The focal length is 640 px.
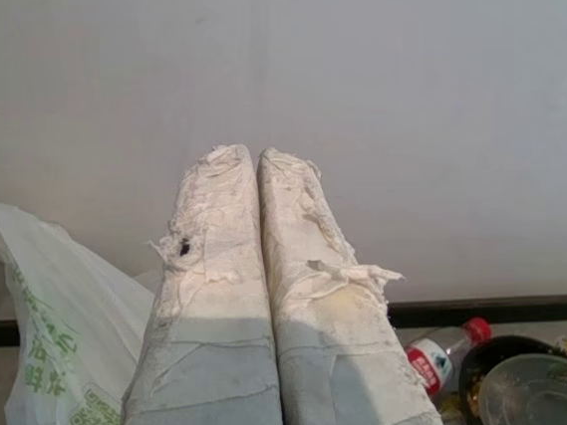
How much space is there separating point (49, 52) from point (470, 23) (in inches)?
14.86

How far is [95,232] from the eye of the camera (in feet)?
2.355

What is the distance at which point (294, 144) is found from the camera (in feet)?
2.183

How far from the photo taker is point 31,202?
67.0 centimetres

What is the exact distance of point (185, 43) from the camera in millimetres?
564

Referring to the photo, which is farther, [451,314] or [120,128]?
[451,314]

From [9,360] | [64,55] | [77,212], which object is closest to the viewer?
[64,55]

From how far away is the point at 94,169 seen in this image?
0.652 meters

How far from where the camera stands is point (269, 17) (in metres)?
0.561

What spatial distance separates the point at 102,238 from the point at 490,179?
0.443m

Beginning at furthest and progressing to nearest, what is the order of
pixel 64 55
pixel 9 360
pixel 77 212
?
pixel 9 360 > pixel 77 212 > pixel 64 55

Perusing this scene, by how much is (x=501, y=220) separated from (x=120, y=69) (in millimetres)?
487

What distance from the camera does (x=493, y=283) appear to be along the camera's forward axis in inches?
35.24

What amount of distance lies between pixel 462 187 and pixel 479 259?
0.142 metres

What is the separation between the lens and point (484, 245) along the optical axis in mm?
834

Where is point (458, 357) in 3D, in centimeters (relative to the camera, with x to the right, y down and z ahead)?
(21.6, 18.1, 83.7)

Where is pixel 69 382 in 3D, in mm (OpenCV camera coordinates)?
(-204, 163, 593)

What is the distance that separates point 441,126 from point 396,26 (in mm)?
136

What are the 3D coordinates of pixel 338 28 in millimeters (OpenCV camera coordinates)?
(47, -164, 580)

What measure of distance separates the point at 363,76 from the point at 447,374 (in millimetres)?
398

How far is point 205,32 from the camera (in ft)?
1.841

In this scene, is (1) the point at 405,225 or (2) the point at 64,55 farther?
(1) the point at 405,225

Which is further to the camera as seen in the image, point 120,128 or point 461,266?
point 461,266
